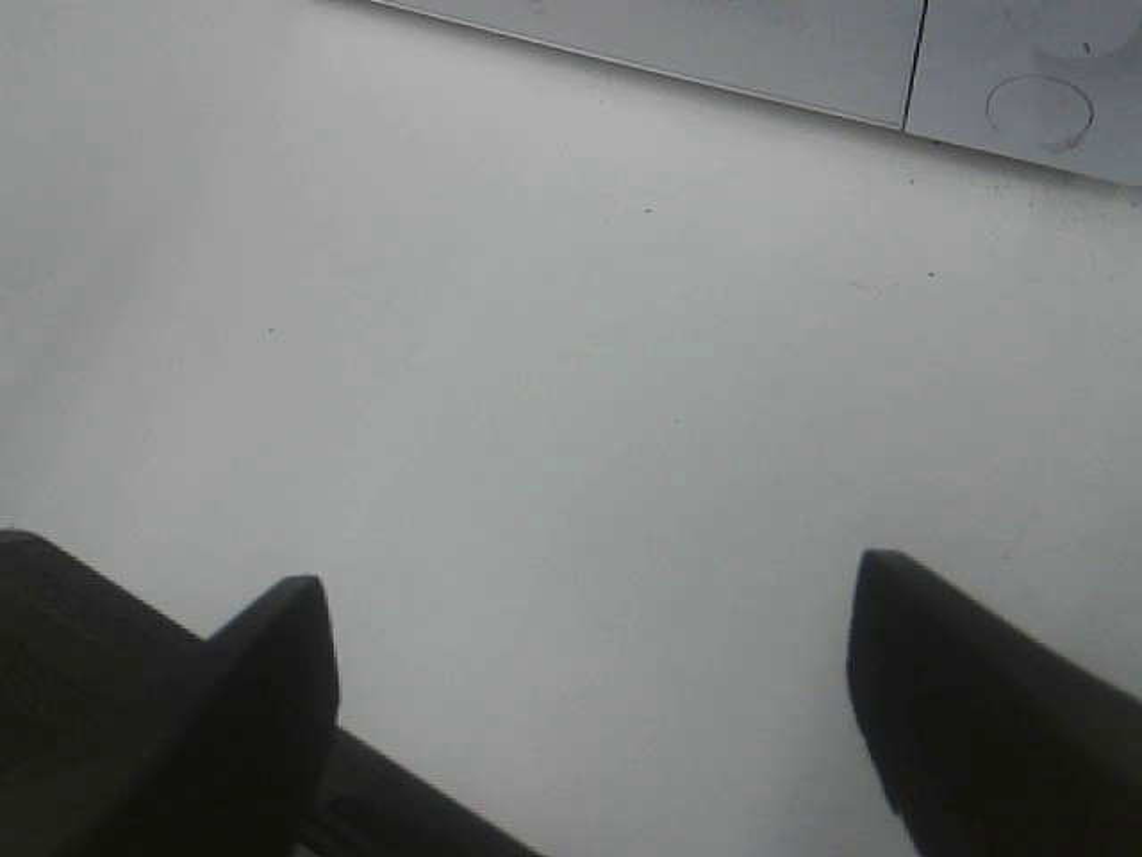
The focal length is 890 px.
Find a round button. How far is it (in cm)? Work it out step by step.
Position in the image: (1041, 111)
Opposite edges: (992, 95), (1086, 126)
Apparent size = sqrt((1086 - 992)^2 + (126 - 95)^2) = 99 px
Real size: about 3.4 cm
Depth = focal length * real size / apparent size = 890 * 3.4 / 99 = 30.6 cm
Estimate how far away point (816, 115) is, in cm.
40.0
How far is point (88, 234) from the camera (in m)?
0.460
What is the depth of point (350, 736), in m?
0.333
